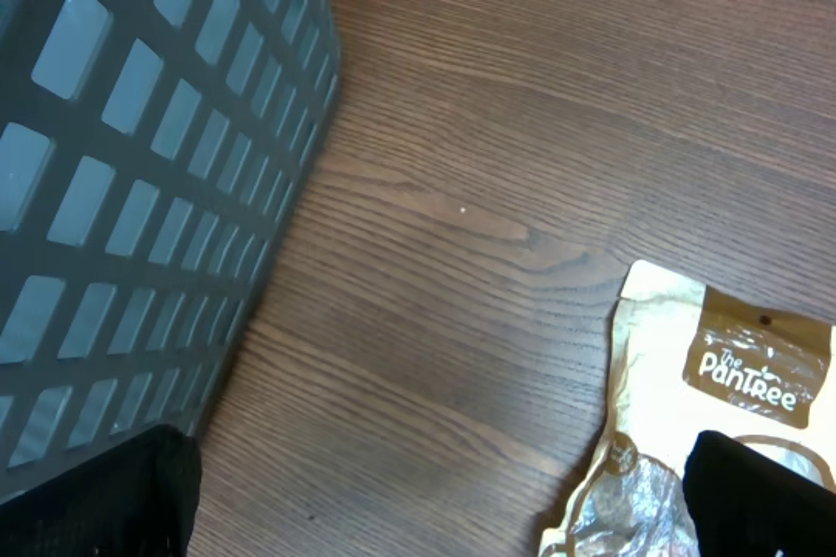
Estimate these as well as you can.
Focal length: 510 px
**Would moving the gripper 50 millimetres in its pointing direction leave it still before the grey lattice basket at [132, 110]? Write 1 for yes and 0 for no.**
1

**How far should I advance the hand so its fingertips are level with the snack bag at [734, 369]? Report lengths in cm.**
about 15.4 centimetres

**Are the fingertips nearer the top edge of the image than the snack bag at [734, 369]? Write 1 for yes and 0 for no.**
0

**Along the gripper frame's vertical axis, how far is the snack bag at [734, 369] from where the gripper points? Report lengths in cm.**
down by 9.3 centimetres

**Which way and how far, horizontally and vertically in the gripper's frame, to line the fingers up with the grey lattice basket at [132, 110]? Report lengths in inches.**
left by 3.6 inches / up by 2.0 inches

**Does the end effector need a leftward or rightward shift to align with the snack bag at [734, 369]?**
right

